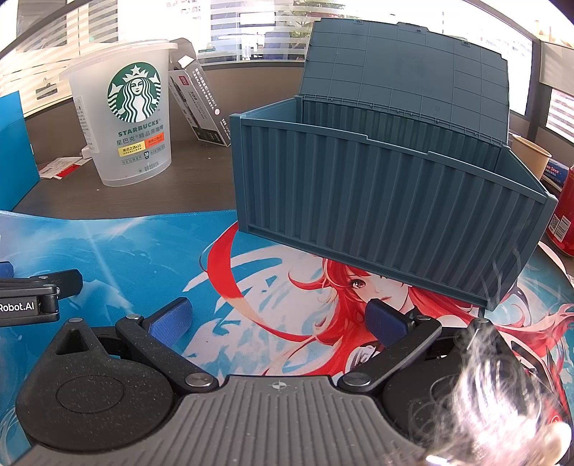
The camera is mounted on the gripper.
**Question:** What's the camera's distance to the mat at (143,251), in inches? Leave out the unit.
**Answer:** 7.9

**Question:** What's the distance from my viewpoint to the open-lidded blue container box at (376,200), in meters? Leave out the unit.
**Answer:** 0.153

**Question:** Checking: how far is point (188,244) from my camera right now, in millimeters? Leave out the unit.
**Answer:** 209

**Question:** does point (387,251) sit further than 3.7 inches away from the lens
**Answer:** yes

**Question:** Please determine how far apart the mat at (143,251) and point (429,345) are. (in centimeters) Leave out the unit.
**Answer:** 20.8

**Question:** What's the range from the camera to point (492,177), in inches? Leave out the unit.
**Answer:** 4.2

